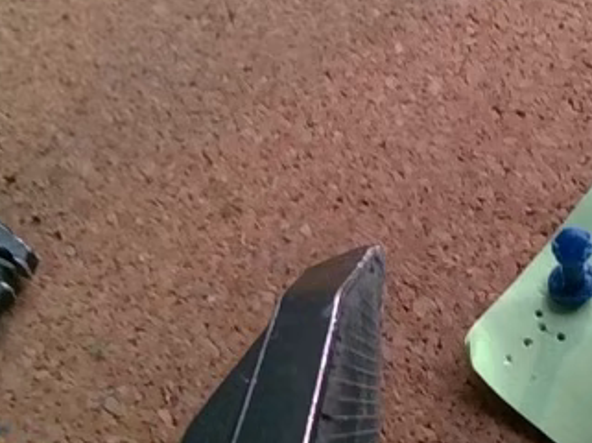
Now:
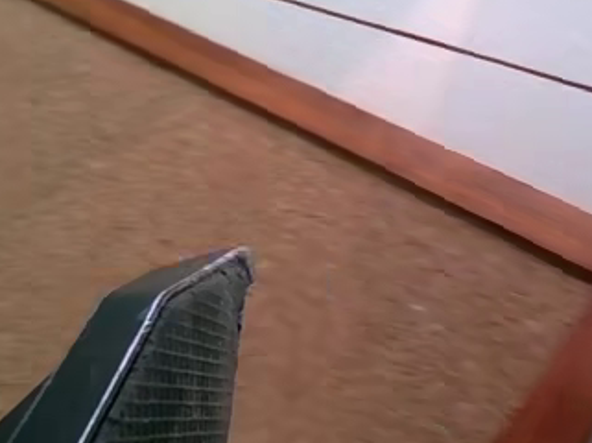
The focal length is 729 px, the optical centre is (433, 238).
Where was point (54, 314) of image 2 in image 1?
[382, 259]
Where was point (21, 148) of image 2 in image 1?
out of view
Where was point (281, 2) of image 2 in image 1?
out of view
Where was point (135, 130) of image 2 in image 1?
out of view
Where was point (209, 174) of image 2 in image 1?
out of view
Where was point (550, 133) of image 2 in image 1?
out of view
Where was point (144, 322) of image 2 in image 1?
on the gripper
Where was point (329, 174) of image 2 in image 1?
out of view
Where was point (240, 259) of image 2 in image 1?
on the gripper
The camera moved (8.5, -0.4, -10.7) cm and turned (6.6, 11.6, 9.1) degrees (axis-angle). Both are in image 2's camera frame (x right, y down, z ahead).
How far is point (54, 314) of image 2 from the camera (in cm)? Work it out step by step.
Same point in image 1: (382, 259)
Lens distortion: small
Without the rotation = (382, 259) rotated by (-6.6, -11.6, -9.1) degrees = (240, 366)
Parallax in x = 240 - 54 = 186 px
Pixels from centre = 240 - 433 = -193 px
Depth = (focal length * move right - pixels from centre * move ahead) / parallax = (729 * 8.5 - (-193) * (-10.7)) / 186 = (6196.5 - 2065.1) / 186 = 4131.4 / 186 = 22.2 cm
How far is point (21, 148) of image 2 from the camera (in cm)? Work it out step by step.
Same point in image 1: out of view, so can't triangulate
Depth by eye: about 26.5 cm
